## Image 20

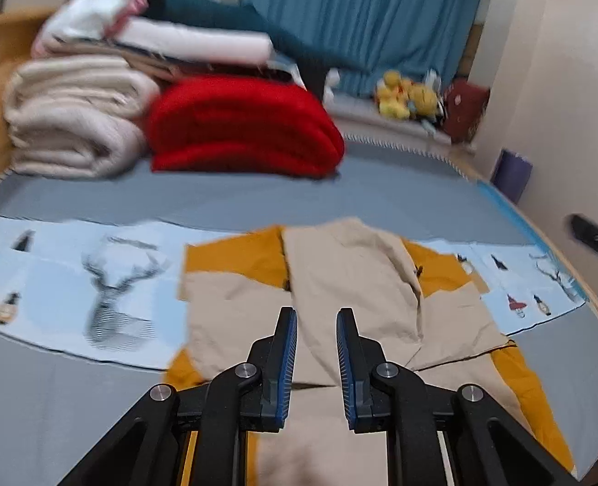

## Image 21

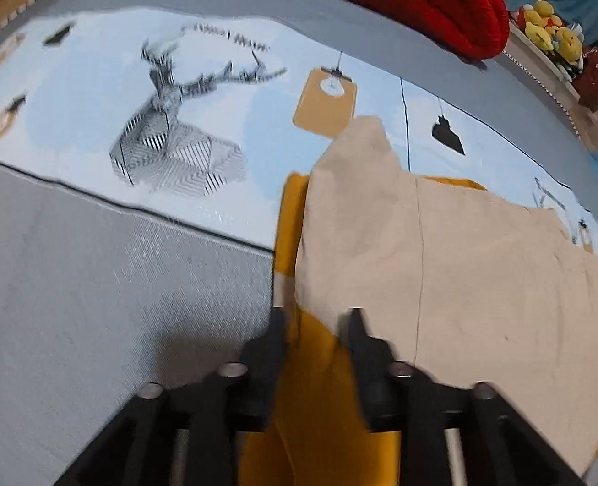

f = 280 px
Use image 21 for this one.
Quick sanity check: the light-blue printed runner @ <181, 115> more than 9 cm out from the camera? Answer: yes
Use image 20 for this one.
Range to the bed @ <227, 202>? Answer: about 65.3 cm
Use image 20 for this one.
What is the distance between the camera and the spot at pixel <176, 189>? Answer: about 65.9 cm
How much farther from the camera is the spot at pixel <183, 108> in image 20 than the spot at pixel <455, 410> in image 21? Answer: 54.8 cm
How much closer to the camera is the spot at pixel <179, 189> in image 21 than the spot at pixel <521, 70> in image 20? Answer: 82.5 cm
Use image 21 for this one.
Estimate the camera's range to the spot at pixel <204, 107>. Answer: about 21.1 cm
